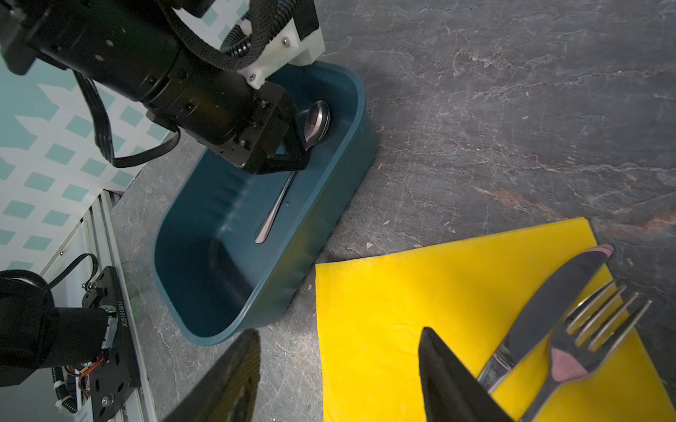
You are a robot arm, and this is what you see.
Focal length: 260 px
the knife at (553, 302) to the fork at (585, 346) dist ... 24 mm
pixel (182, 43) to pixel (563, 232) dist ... 269 mm
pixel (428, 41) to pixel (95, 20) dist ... 274 mm
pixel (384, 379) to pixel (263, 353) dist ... 118 mm
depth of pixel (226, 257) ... 307 mm
